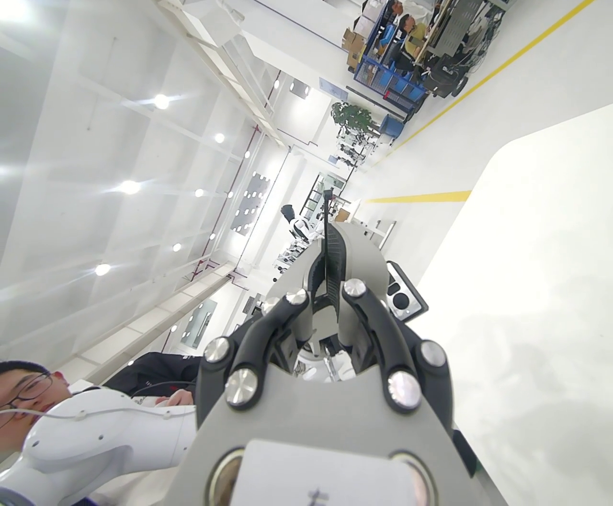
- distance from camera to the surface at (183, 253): 570.7 cm
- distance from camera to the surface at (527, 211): 41.2 cm
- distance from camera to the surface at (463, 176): 193.9 cm
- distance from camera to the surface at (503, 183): 50.6 cm
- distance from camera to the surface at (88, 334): 410.9 cm
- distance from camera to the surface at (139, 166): 384.4 cm
